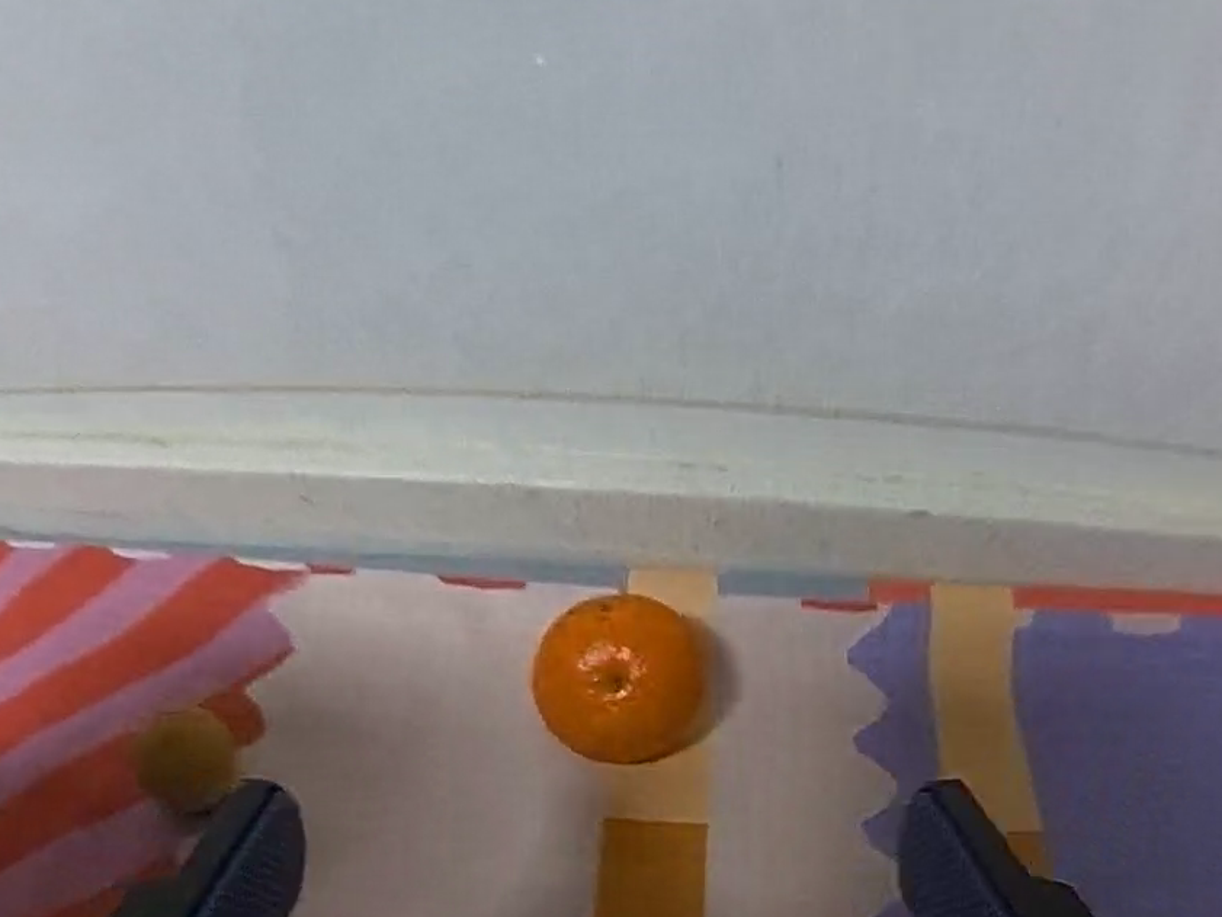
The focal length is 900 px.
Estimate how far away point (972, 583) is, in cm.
24.9
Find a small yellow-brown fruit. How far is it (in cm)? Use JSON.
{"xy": [183, 757], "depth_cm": 20.2}
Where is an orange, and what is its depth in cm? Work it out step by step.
Pixel: (619, 679)
Opposite edges: (531, 680), (712, 680)
Span in pixels = 712 − 531 = 181 px
Real span ≈ 4.4 cm
Depth = focal length × real span / span in pixels = 900 × 4.4 / 181 = 21.9 cm
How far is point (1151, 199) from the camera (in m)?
0.18
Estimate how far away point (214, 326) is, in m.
0.24
